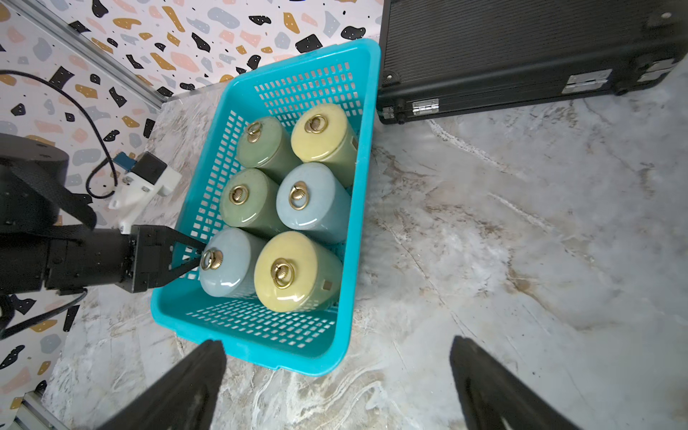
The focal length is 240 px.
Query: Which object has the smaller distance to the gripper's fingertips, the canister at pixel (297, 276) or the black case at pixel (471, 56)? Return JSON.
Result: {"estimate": "canister"}
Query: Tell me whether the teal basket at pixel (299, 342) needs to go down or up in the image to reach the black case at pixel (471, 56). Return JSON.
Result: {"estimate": "up"}
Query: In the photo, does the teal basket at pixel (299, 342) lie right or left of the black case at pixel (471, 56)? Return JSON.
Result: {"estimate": "left"}
